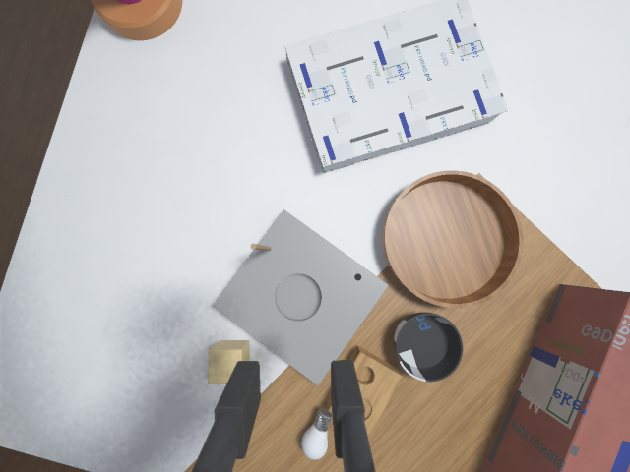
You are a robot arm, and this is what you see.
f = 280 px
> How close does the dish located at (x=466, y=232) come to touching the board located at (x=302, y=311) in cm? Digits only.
1.1
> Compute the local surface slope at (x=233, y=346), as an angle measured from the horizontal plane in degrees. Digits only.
88
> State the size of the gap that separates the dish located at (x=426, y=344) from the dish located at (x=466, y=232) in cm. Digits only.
0.8
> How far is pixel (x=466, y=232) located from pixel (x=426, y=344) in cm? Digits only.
12.0
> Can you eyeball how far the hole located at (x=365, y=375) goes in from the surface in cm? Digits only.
0.8
